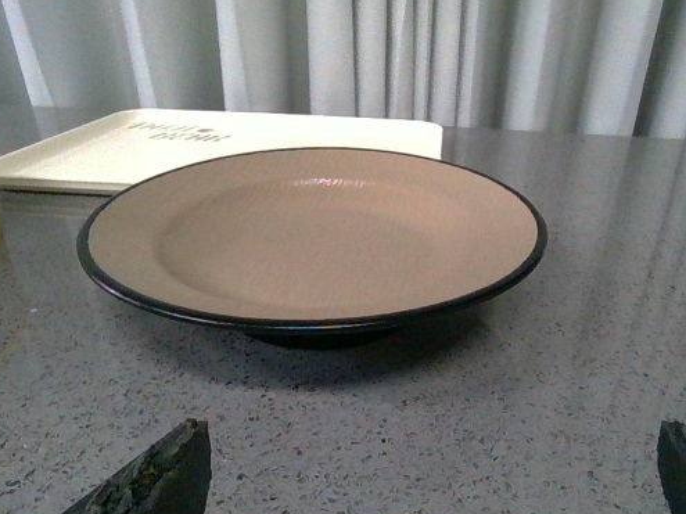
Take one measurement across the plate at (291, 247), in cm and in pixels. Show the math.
Real size ≈ 20.0 cm
Edges: (78, 247), (543, 247)
Size in the image = 543 - 78 = 465 px
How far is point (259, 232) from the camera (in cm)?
32.2
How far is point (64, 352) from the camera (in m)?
0.25
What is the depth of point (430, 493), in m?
0.18
